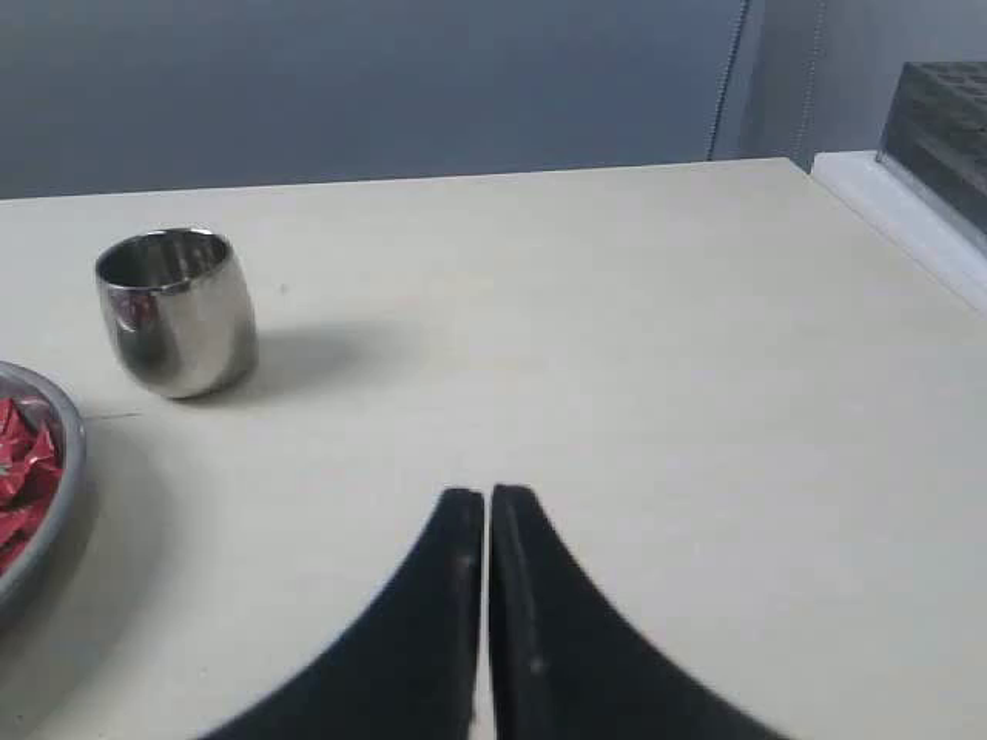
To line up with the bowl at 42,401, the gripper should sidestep left.
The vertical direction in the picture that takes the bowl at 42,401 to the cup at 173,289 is up.
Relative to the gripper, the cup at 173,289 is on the left.
